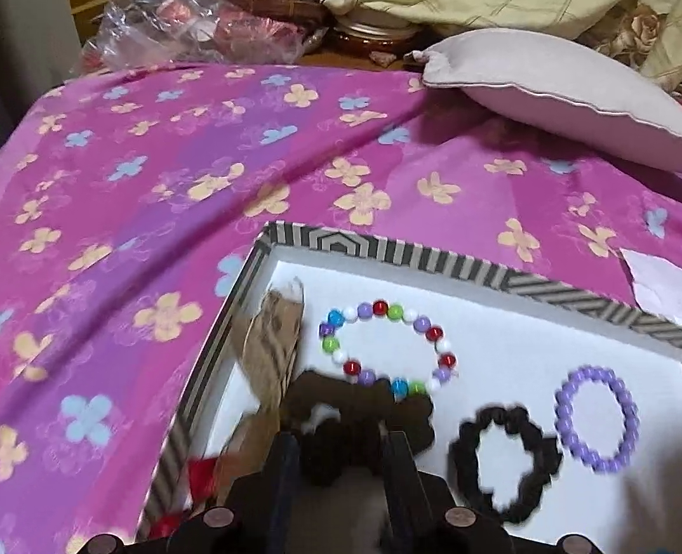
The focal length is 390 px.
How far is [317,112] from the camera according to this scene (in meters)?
0.40

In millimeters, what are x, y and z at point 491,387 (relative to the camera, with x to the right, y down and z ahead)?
(86, 61, 204)

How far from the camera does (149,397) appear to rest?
19.8 cm

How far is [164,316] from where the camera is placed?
23.3cm

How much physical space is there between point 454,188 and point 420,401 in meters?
0.20

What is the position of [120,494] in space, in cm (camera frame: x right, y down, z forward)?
(-11.9, 11.0, 15.9)

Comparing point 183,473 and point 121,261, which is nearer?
point 183,473

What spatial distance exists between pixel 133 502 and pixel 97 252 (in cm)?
19.6

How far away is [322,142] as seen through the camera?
0.33 metres

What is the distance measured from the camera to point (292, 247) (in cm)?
24.5

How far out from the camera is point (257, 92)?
17.53 inches

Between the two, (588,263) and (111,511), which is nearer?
(111,511)

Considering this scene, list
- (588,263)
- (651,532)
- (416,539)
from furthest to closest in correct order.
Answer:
1. (588,263)
2. (651,532)
3. (416,539)

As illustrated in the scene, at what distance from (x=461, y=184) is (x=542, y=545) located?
29.9 centimetres

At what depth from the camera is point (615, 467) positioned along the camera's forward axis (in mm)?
168

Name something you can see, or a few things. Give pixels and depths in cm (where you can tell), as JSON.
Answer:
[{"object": "multicoloured bead bracelet", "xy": [341, 355]}, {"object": "purple bead bracelet", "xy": [563, 418]}, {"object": "black scrunchie", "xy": [522, 425], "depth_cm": 18.1}, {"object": "leopard-print scrunchie", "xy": [272, 342], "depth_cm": 17.7}]

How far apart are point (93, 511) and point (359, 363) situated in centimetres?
17.2

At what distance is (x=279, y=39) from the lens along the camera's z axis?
1.896 ft
